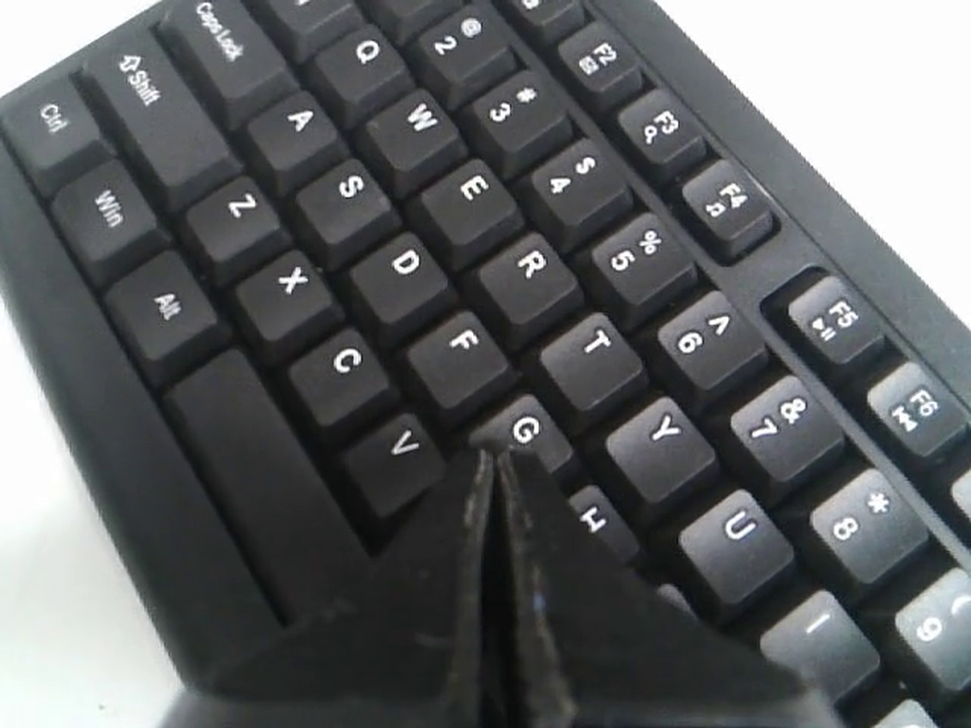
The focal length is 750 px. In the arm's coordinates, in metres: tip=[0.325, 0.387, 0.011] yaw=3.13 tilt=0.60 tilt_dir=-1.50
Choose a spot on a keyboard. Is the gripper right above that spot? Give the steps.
Keyboard: pixel (457, 213)
Going straight down, the gripper lands at: (494, 543)
Gap right in the image ≈ -0.008 m
Gap up in the image ≈ 0.060 m
Image right, in the arm's axes = (cos(yaw), sin(yaw)) = (cos(3.13), sin(3.13)) = (-1.000, 0.012)
Image up, in the arm's axes = (-sin(yaw), cos(yaw)) = (-0.012, -1.000)
Move = gap right × image right + gap up × image up = -0.008 × (-1.000, 0.012) + 0.060 × (-0.012, -1.000) = (0.007, -0.060) m
New position = tip + move = (0.325, 0.387) + (0.007, -0.060) = (0.332, 0.327) m
Length of the move = √(0.007² + (-0.060)²) = 0.060 m
Lined up (within 0.02 m)? 0.060 ≥ 0.02, so no
